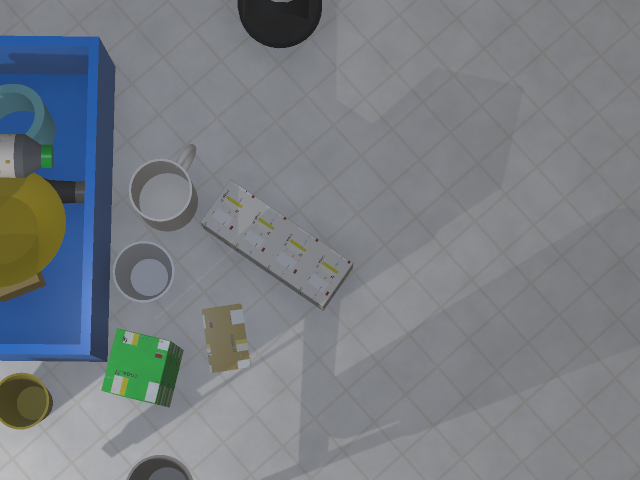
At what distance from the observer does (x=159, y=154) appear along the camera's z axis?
233.0cm

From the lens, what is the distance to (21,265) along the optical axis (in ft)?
7.246

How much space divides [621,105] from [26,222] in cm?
80.9

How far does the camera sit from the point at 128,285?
7.492 ft

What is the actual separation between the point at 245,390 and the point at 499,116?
502 millimetres

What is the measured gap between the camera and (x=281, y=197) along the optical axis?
232.2 centimetres

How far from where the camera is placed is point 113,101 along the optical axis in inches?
91.67

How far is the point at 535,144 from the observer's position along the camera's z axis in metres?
2.329

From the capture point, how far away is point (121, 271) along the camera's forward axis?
226.3 centimetres

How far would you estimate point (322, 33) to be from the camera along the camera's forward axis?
234.9 cm

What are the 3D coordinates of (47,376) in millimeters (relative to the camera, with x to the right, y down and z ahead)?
(-361, 181, 2294)

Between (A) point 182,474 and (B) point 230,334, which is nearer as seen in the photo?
(A) point 182,474

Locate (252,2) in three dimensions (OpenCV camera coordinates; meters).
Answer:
(-0.086, -0.303, 2.208)

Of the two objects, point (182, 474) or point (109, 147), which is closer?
point (182, 474)

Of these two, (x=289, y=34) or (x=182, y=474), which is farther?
(x=289, y=34)

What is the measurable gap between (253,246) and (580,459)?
20.24 inches

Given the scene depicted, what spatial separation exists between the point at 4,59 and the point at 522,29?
0.694 meters
